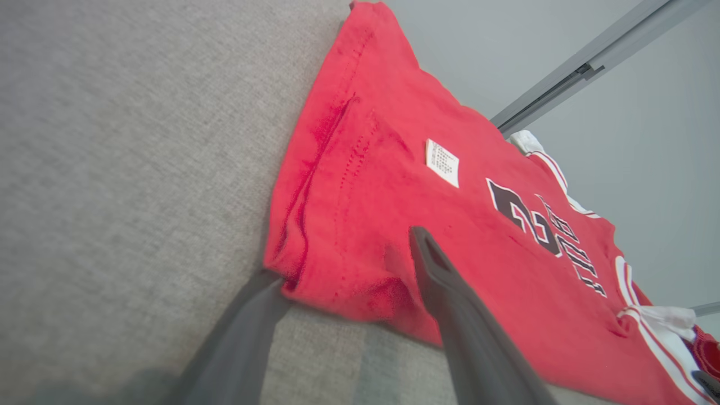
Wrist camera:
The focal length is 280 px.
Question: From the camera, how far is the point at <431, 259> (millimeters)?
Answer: 85 mm

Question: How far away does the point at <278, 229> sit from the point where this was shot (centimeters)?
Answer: 8.8 cm

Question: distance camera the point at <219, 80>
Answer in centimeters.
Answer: 10.4 cm

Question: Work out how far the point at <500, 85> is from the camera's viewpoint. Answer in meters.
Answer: 0.550 m

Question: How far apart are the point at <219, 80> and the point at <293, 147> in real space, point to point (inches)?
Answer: 1.5 in

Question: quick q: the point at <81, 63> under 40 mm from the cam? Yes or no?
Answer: no

